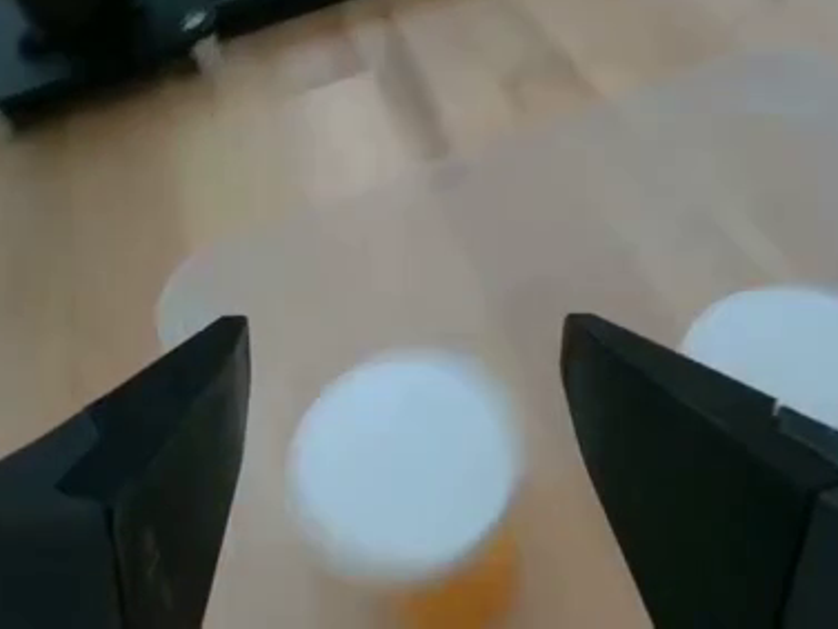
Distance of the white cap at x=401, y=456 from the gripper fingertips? 0.031 meters.
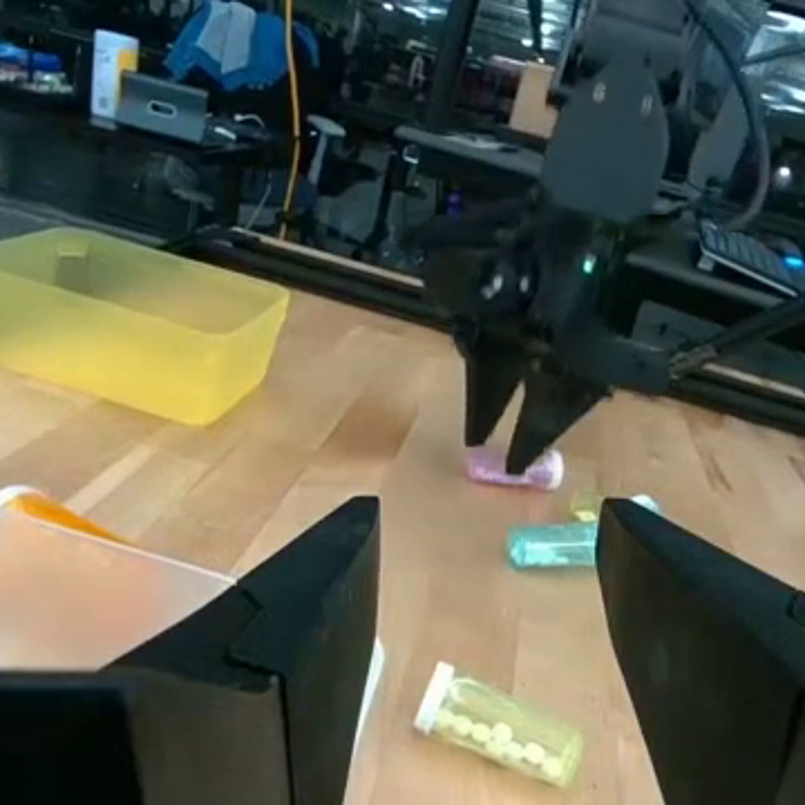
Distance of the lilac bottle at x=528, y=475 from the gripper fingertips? 0.406 meters.
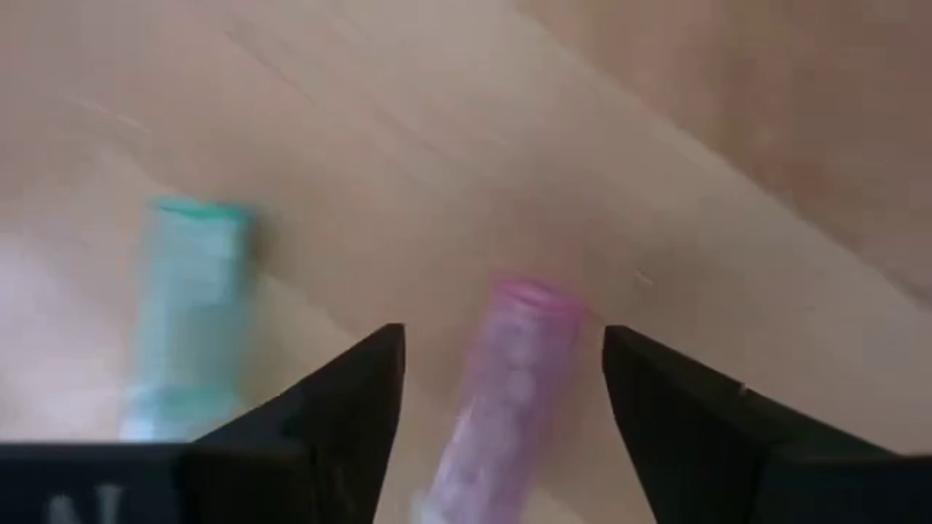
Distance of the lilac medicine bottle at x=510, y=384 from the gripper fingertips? 0.014 meters.
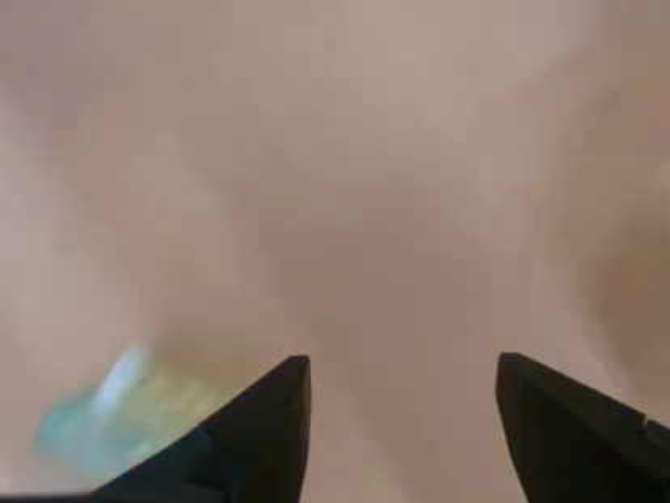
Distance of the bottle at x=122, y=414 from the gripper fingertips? 0.141 meters.
